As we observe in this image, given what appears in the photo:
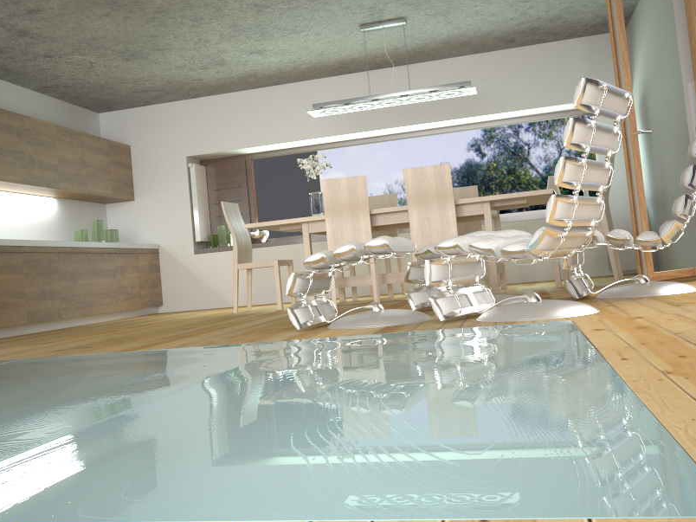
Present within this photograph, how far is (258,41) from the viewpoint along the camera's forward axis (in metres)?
6.93

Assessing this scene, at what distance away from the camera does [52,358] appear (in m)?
3.54

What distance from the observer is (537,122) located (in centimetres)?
841

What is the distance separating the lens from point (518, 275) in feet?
26.4

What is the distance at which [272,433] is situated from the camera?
139 centimetres

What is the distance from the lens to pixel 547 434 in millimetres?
1210

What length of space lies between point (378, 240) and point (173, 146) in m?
5.73

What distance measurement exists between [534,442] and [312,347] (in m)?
1.85

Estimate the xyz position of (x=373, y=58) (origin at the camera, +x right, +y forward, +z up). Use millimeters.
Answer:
(264, 7885, 2098)

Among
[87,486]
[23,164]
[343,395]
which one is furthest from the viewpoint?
[23,164]

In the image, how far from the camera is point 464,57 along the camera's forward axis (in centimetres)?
814

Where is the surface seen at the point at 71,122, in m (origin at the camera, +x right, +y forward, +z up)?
(-3.11, 8.45, 1.56)

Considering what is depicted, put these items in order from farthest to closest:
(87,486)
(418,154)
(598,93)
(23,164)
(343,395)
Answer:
(418,154) → (23,164) → (598,93) → (343,395) → (87,486)

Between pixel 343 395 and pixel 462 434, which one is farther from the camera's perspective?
pixel 343 395

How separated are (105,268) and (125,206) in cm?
150

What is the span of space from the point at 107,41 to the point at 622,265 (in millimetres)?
5159

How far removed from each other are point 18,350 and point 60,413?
2.84 meters

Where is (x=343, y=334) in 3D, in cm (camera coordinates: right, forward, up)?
(-2, 346, -33)

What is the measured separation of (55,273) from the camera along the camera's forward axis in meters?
6.84

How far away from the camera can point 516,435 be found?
4.01ft

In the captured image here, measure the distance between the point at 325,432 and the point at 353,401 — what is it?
0.99ft

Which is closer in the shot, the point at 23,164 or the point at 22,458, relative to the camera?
the point at 22,458

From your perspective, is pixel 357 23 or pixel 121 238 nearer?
pixel 357 23
